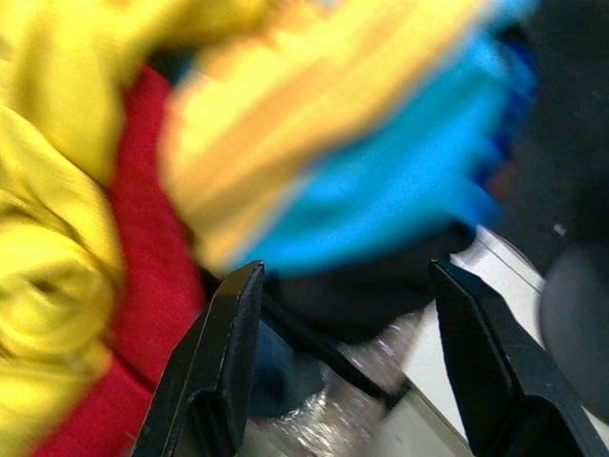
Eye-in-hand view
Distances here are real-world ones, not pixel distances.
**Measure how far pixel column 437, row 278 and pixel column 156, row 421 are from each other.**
0.076 m

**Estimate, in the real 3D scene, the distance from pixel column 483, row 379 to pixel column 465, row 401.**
0.012 m

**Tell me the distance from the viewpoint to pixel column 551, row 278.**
0.614 m

